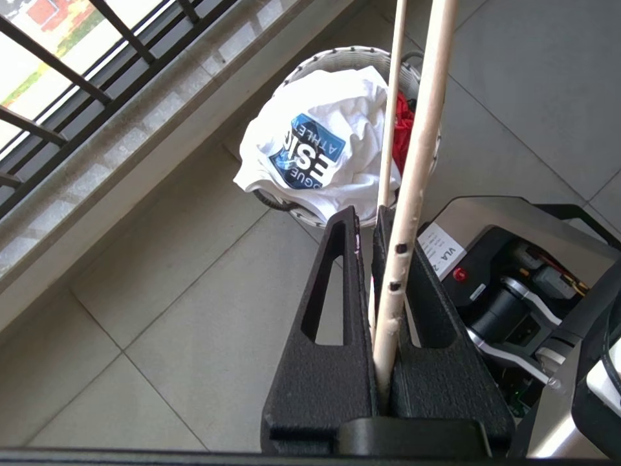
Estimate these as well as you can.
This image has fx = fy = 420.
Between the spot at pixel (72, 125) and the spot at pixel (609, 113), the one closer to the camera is the spot at pixel (72, 125).
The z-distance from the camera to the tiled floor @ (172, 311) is 1176mm.
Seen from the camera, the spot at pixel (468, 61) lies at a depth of 1162mm.
